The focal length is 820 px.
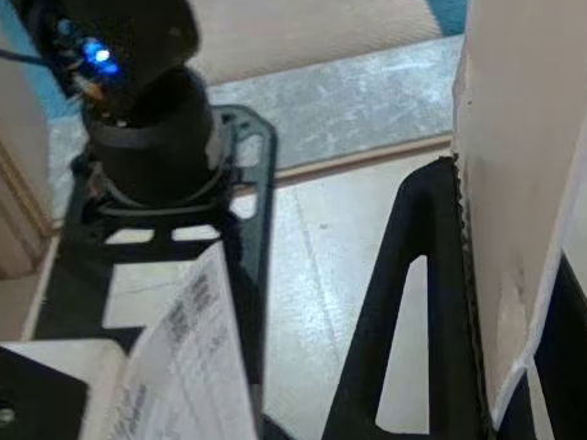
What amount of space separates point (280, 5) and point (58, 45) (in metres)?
1.143

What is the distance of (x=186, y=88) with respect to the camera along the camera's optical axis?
55.5 centimetres

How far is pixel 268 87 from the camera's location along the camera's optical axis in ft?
4.727

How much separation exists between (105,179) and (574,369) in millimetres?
533

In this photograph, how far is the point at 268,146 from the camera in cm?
63.7

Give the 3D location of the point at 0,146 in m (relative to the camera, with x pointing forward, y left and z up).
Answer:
(1.156, 0.391, 0.099)

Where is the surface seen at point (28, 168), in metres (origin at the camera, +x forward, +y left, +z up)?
(1.224, 0.375, 0.072)

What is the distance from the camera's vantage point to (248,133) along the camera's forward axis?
64.6cm

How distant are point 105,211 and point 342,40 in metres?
0.984

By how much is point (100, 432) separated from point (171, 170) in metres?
0.321

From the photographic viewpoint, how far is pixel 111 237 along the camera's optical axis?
1.952 feet

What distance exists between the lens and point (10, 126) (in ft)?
3.896

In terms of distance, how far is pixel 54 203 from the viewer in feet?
4.270

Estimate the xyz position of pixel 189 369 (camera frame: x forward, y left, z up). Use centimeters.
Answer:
(33.8, 4.2, -6.0)

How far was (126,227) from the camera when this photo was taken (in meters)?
0.593

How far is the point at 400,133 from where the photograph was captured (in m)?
1.326
